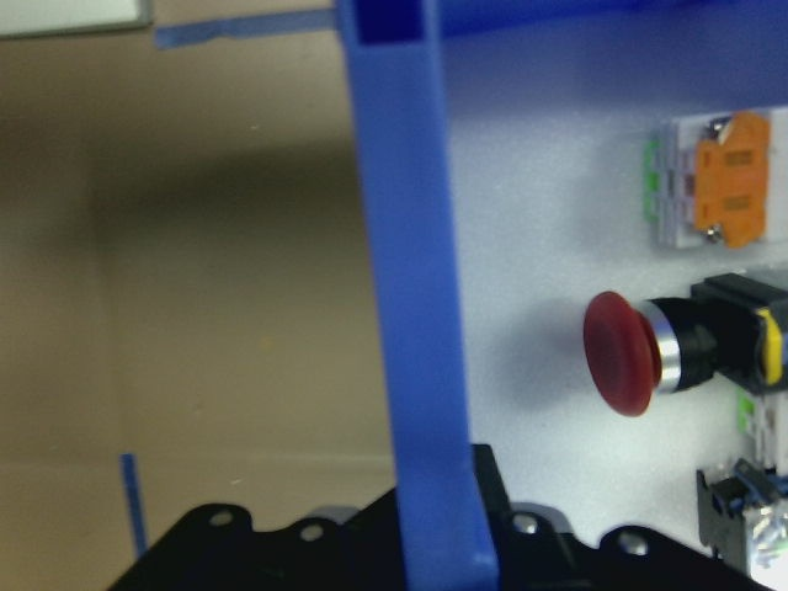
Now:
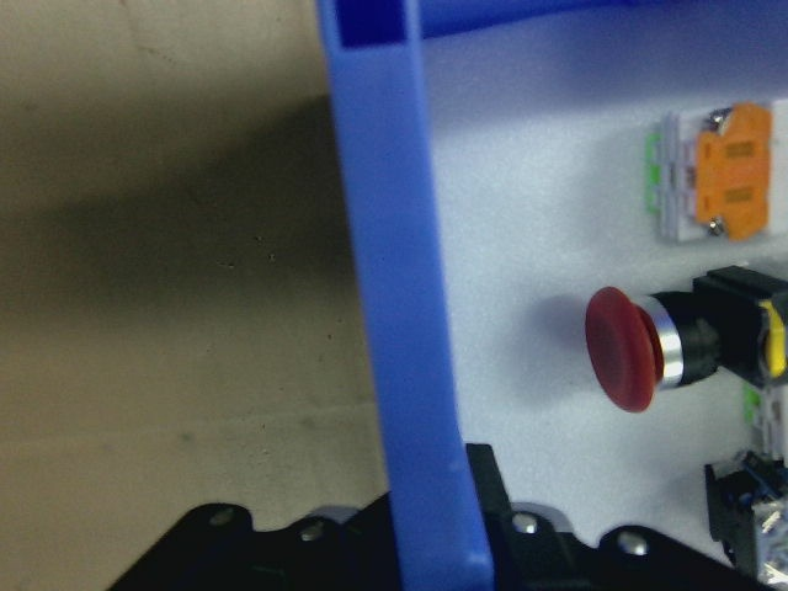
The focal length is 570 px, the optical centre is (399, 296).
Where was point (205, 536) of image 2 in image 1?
on the gripper
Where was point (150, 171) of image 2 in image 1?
out of view
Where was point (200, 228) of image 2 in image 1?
out of view
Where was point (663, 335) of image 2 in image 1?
moved
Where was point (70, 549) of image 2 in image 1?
hidden
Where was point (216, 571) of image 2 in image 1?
on the gripper
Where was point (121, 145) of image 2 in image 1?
out of view
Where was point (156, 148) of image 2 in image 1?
out of view
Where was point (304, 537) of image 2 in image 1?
on the gripper
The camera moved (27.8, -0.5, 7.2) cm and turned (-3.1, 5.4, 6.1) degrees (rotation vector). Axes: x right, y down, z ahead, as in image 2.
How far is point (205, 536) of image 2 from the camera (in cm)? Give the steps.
In image 1: it moves with the camera, so can't triangulate
Depth ≈ 10.7 cm
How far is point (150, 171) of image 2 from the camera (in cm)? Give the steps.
In image 1: out of view, so can't triangulate
Depth ≈ 22.9 cm
